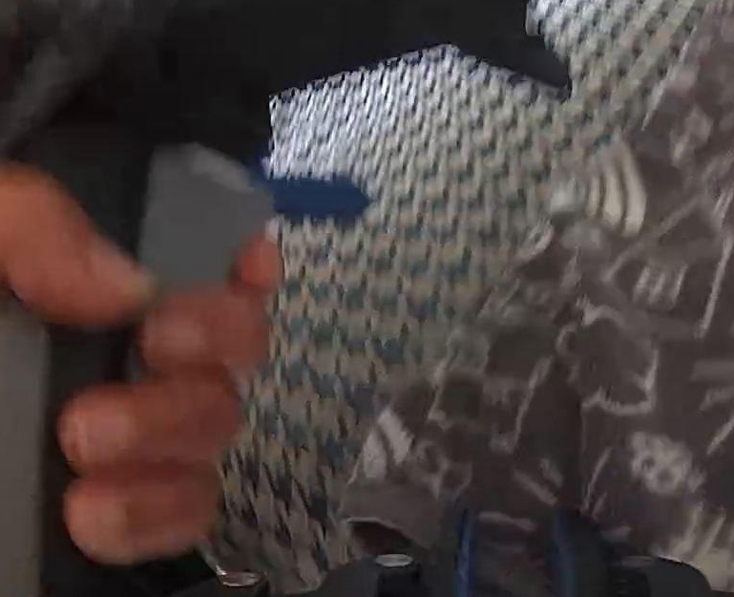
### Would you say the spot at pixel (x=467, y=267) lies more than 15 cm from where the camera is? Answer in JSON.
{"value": true}

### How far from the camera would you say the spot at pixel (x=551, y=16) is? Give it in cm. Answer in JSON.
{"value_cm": 45.3}

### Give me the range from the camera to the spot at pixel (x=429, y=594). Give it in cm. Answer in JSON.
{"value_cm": 9.0}

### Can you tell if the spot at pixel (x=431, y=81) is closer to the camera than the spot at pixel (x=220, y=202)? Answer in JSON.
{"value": false}

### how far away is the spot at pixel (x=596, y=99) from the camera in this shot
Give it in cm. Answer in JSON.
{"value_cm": 33.6}

